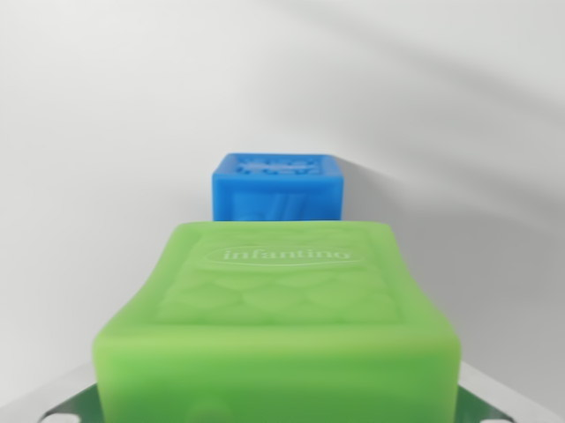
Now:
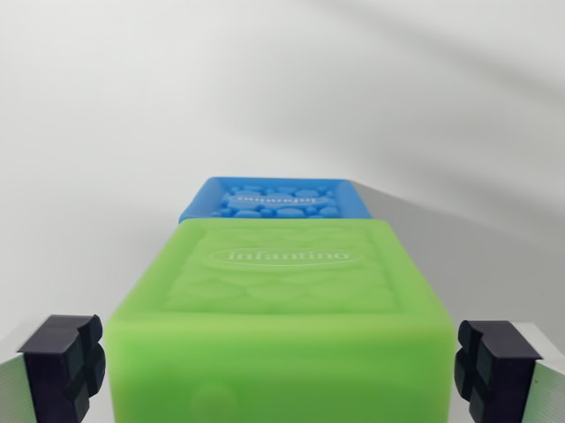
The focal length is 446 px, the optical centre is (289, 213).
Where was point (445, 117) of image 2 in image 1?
[400, 108]
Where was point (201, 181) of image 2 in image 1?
[220, 155]
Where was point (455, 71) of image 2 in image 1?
[406, 74]
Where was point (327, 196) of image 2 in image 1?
[314, 165]
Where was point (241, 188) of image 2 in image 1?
[251, 159]
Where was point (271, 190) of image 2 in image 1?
[273, 161]
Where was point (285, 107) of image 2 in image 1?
[283, 100]
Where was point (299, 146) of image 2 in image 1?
[294, 129]
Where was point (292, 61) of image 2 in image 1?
[288, 67]
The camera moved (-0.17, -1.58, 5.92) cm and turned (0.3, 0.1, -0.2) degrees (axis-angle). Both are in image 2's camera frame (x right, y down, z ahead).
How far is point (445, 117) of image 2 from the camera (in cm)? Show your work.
Match in image 1: (400, 108)
Lens distortion: small
With the camera's turn undone = (400, 108) rotated by (-0.3, -0.1, 0.2) degrees = (399, 111)
Shift in x = 399 - 445 = -46 px
Pixels from centre = 399 - 289 = 110 px
Depth = (focal length * move right - pixels from centre * move ahead) / shift = (446 * (-0.17) - 110 * 5.92) / (-46) = (-75.82 - 651.2) / (-46) = -727.02 / (-46) = 15.8 cm
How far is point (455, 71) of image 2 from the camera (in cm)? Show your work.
Match in image 1: (406, 74)
Lens distortion: small
With the camera's turn undone = (406, 74) rotated by (-0.3, -0.1, 0.2) degrees = (405, 77)
Shift in x = 405 - 455 = -50 px
Pixels from centre = 405 - 289 = 116 px
Depth = (focal length * move right - pixels from centre * move ahead) / shift = (446 * (-0.17) - 116 * 5.92) / (-50) = (-75.82 - 686.72) / (-50) = -762.54 / (-50) = 15.3 cm
